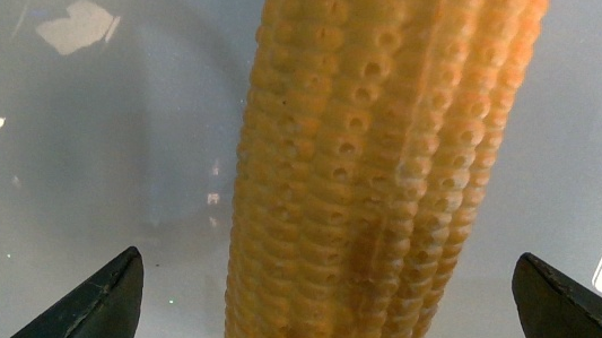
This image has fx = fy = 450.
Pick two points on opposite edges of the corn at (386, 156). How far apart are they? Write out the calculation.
Physical size: about 4.6 cm
Edge pixels: (241, 131), (488, 174)
Size in the image = sqrt((488 - 241)^2 + (174 - 131)^2) = 251 px
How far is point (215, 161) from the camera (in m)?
0.129
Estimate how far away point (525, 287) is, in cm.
9.7
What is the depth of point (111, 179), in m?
0.131
